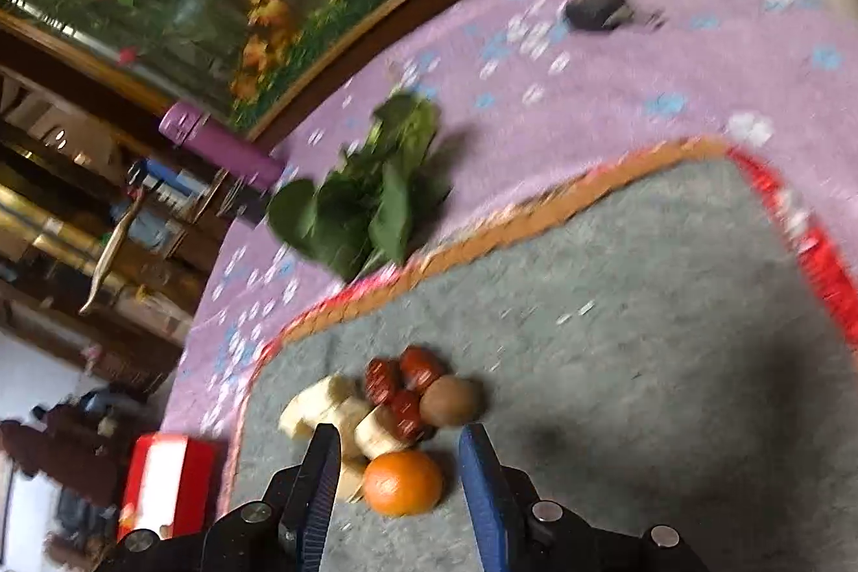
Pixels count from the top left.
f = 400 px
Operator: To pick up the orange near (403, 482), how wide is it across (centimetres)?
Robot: About 3.6cm
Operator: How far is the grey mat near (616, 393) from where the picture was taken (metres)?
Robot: About 0.134m
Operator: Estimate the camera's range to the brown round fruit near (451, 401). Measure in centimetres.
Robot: About 16.6cm
